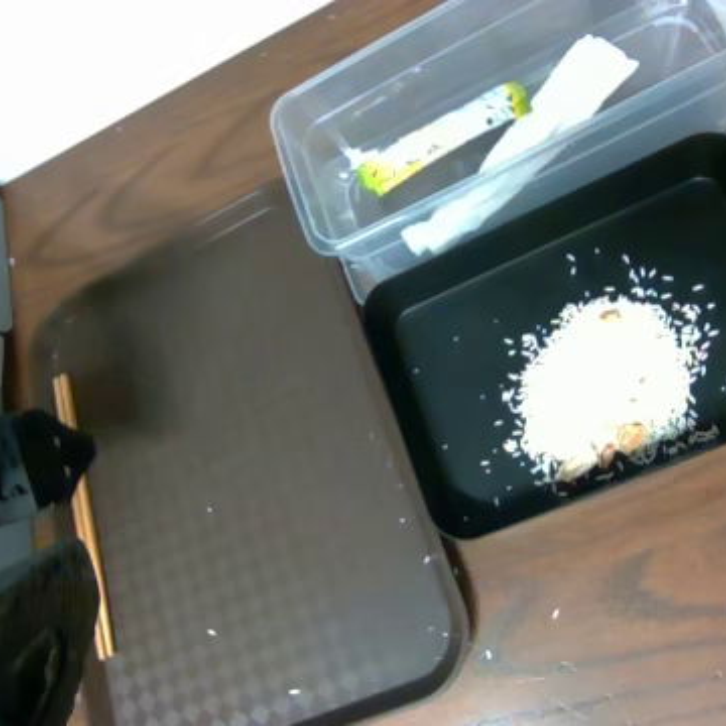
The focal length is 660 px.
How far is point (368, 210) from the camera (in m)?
0.505
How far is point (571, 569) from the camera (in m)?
0.413
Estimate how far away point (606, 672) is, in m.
0.392
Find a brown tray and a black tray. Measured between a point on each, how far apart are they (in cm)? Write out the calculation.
Brown tray: at (287, 606), depth ≈ 46.4 cm
Black tray: at (682, 212), depth ≈ 44.5 cm
Offset in the image plane ≈ 38.8 cm
Depth offset = 46.4 − 44.5 = 1.9 cm
Distance = √(offset in the image plane² + depth offset²) = √(38.8² + 1.9²) = 38.8 cm
